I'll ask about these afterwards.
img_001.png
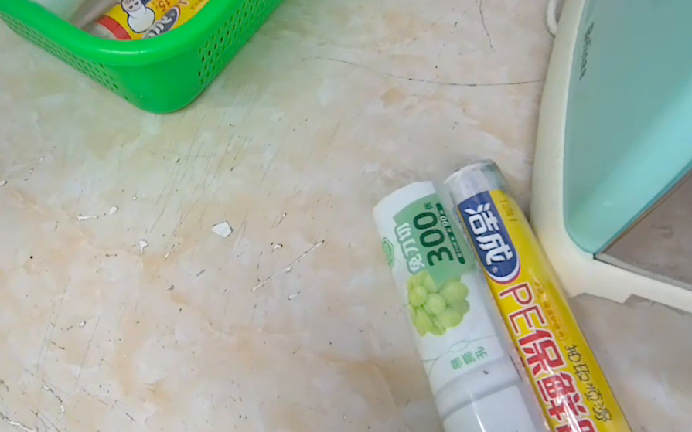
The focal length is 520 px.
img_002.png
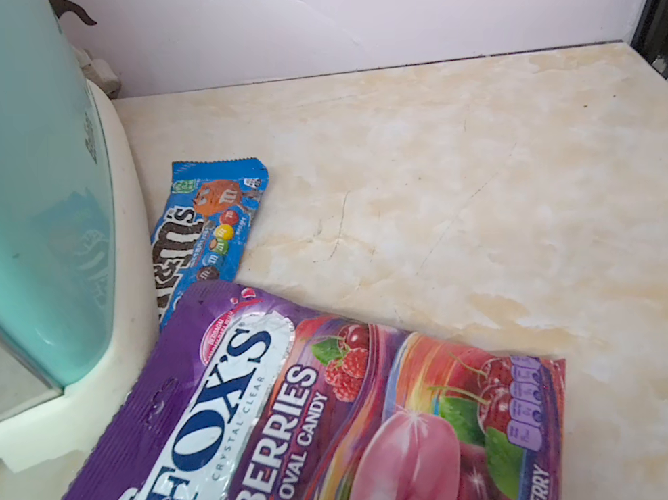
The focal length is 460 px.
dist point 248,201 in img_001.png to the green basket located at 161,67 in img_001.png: 4.0 in
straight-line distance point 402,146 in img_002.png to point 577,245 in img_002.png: 5.1 in
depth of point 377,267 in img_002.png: 9.5 in
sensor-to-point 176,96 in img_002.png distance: 15.6 in
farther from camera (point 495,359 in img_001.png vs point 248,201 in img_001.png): Point 248,201 in img_001.png
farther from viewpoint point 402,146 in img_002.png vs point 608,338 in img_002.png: Point 402,146 in img_002.png
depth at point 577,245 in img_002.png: 9.3 in
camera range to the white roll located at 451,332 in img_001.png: 11.2 in
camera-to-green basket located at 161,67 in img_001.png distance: 12.8 in
